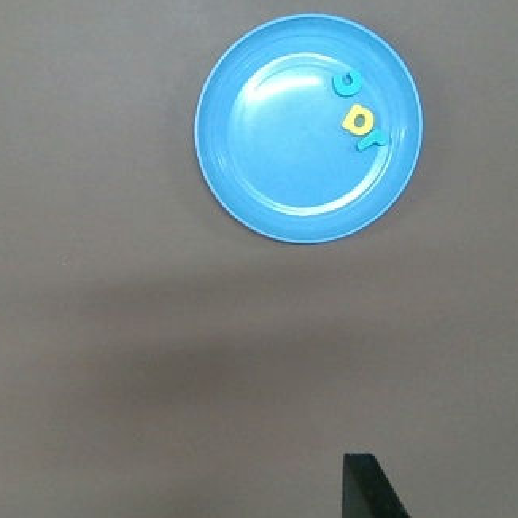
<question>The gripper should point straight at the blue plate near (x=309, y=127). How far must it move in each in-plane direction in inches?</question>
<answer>right by 4.2; up by 4.8</answer>
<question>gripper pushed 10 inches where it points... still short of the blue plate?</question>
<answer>yep</answer>
